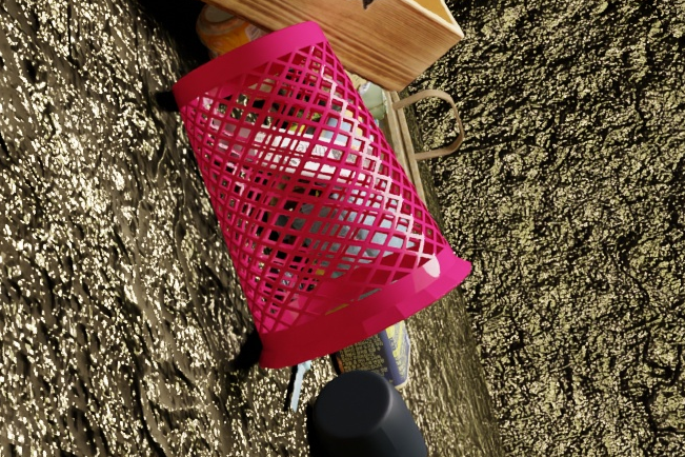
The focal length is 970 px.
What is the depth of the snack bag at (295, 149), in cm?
86.4
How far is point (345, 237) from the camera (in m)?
0.90
